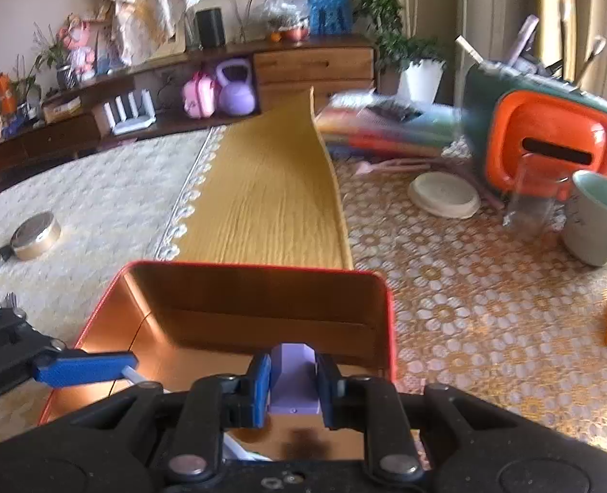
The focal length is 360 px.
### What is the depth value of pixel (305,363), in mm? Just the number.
128

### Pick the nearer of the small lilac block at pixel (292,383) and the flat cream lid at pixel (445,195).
small lilac block

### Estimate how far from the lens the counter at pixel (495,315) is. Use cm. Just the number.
25.6

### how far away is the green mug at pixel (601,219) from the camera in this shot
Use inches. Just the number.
9.9

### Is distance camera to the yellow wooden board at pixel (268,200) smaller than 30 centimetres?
no

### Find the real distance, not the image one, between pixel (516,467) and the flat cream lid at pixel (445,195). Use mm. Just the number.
359

